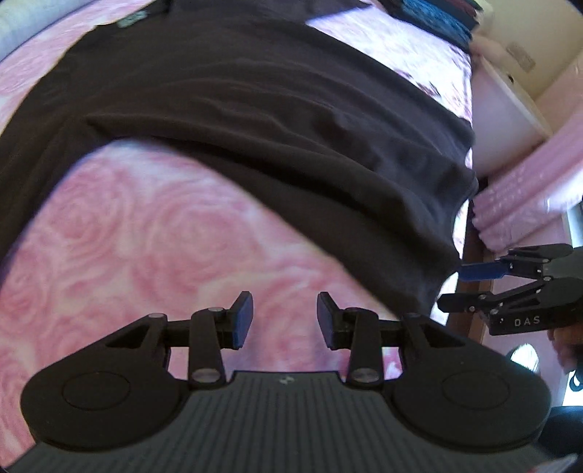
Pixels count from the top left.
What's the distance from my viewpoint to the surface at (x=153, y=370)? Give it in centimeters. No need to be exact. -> 6
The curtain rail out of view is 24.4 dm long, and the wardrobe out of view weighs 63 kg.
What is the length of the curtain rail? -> The curtain rail is 24.4 dm long.
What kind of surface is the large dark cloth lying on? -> A bed with patterned bedding
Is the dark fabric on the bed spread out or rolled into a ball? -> Spread out
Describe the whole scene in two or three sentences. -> A long piece of dark fabric is spread across a bed with pink rose-patterned bedding. A black gripper is at the bottom of the view, and another black gripper on the right is at the edge of the fabric. Pale pink fabric hangs in the background on the right.
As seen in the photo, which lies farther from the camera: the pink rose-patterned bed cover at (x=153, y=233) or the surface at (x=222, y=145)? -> surface at (x=222, y=145)
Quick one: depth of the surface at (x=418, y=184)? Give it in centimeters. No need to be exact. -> 28
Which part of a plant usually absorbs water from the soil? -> The roots usually absorb water from the soil.
